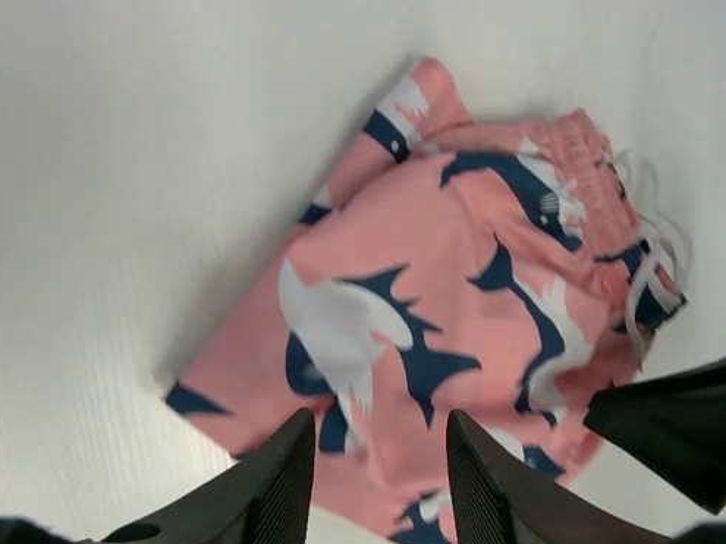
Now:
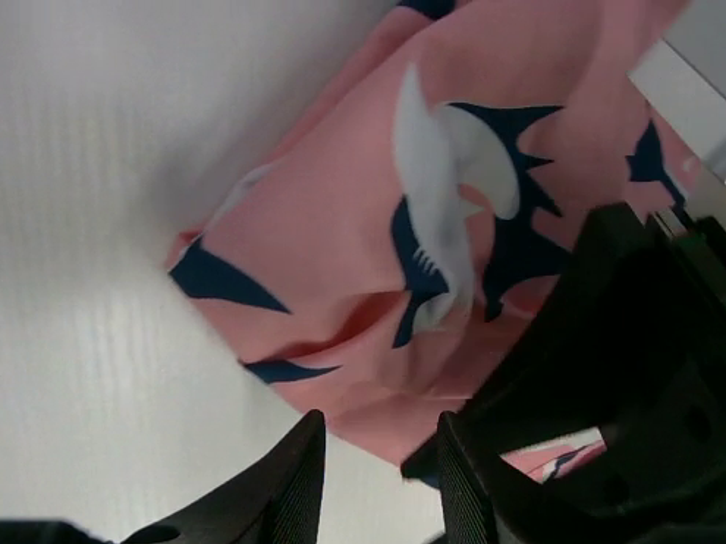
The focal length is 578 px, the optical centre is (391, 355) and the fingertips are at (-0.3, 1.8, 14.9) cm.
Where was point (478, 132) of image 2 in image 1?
[358, 295]
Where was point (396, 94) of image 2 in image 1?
[277, 278]
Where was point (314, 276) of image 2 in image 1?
[255, 391]
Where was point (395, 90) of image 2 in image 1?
[277, 276]
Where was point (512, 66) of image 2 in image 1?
[363, 243]
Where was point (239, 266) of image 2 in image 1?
[204, 390]
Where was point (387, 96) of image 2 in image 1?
[274, 280]
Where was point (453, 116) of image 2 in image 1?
[334, 287]
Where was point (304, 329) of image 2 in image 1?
[261, 424]
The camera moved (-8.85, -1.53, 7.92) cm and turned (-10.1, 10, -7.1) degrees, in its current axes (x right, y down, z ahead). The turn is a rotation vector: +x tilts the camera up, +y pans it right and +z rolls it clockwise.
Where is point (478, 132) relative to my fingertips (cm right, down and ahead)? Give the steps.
In image 1: (358, 295)
Lens distortion: small
With the camera's turn undone = (358, 295) rotated by (10.1, -10, 7.1) degrees = (266, 176)
Disparity in x = 266 - 478 = -212 px
Pixels from centre = 266 - 391 = -125 px
Depth = (focal length × move right - pixels from centre × move ahead) / disparity = (578 × (-8.85) - (-125) × 7.92) / (-212) = (-5115.3 - (-990)) / (-212) = -4125.3 / (-212) = 19.5 cm
Right of the camera = (x - centre x) × depth / focal length = (478 - 391) × 19.5 / 578 = 2.9 cm
Down from the camera = (y - centre y) × depth / focal length = (132 - 355) × 19.5 / 578 = -7.5 cm
From the fingertips = (right, down, depth) - fingertips = (2.9, -7.5, 19.5) - (-0.3, 1.8, 14.9) = (3.2, -9.3, 4.6) cm
Would the fingertips close on that exact spot? no
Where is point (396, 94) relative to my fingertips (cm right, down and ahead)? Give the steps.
In image 1: (277, 278)
Lens distortion: small
With the camera's turn undone = (277, 278) rotated by (10.1, -10, 7.1) degrees = (178, 142)
Disparity in x = 178 - 396 = -218 px
Pixels from centre = 178 - 391 = -213 px
Depth = (focal length × move right - pixels from centre × move ahead) / disparity = (578 × (-8.85) - (-213) × 7.92) / (-218) = (-5115.3 - (-1686.96)) / (-218) = -3428.34 / (-218) = 15.7 cm
Right of the camera = (x - centre x) × depth / focal length = (396 - 391) × 15.7 / 578 = 0.1 cm
Down from the camera = (y - centre y) × depth / focal length = (94 - 355) × 15.7 / 578 = -7.1 cm
From the fingertips = (right, down, depth) - fingertips = (0.1, -7.1, 15.7) - (-0.3, 1.8, 14.9) = (0.4, -8.9, 0.8) cm
Would the fingertips close on that exact spot? no
